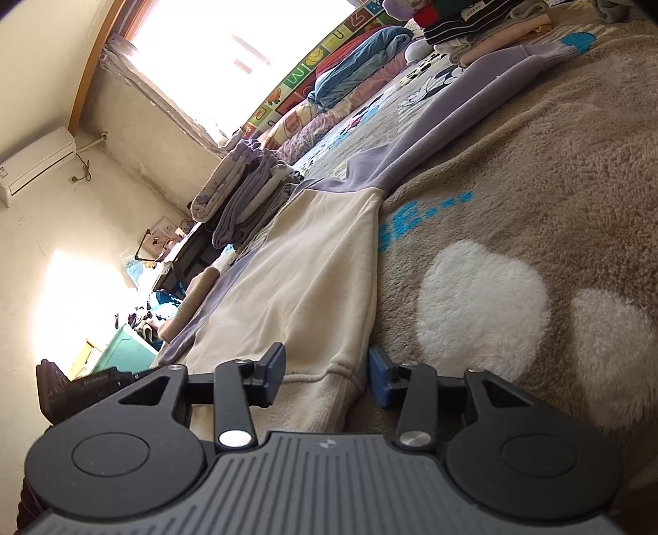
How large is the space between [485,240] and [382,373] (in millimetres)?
84

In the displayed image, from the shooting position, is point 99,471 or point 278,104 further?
point 278,104

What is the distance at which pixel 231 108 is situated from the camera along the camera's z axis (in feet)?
5.90

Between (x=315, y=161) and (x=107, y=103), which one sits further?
(x=107, y=103)

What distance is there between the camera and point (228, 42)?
151.4cm

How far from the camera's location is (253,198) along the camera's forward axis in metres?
0.73

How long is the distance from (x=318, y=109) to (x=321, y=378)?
146.0 cm

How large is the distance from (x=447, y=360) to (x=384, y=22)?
6.068ft

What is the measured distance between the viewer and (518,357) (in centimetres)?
9.1

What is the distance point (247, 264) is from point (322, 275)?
1.109 ft

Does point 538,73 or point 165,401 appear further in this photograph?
point 538,73

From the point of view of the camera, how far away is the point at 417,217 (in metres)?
0.19

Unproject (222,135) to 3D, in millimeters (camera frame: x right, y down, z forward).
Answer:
(-684, -945, 1807)

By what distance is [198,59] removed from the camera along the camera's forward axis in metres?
1.59

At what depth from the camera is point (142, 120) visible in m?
1.90

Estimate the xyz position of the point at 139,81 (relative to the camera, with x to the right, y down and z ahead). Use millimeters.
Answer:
(-1328, -1402, 1557)

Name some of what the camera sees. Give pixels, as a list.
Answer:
- sunlit window [230,50]

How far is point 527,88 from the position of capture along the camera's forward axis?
16.6 cm
